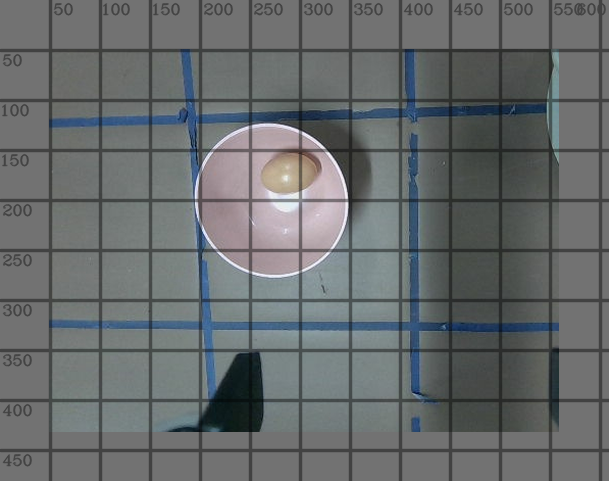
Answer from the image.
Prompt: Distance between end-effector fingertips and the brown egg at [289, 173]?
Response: Roughly 0.344 m.

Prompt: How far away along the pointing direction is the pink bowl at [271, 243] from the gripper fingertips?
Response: Roughly 0.341 m.

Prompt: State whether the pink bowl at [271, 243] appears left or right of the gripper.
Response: Left.

